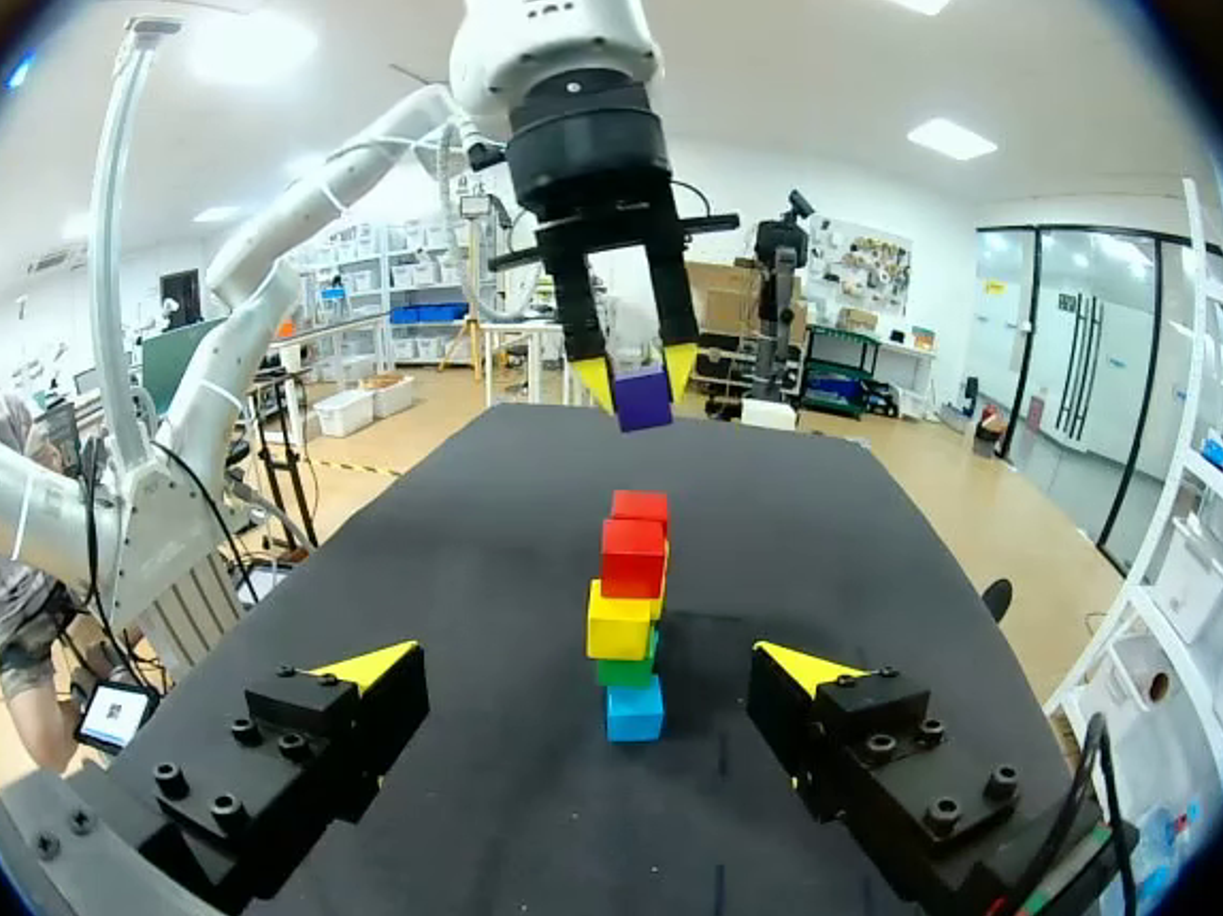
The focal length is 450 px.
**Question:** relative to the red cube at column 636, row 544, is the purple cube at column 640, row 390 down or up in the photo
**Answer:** Up

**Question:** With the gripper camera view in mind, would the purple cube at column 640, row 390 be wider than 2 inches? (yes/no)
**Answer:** No

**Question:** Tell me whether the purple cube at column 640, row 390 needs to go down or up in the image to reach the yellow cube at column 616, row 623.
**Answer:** Down

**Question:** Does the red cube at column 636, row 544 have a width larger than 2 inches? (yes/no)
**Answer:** No

